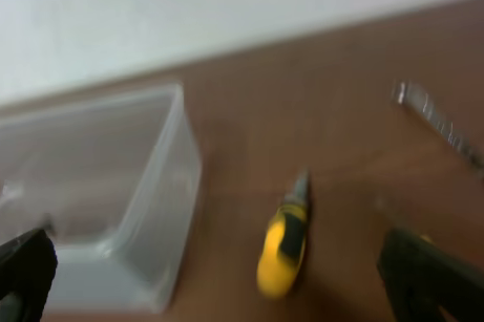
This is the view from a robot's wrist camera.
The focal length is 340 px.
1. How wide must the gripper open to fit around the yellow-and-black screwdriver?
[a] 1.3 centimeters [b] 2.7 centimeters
b
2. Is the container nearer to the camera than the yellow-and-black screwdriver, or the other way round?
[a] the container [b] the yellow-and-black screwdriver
b
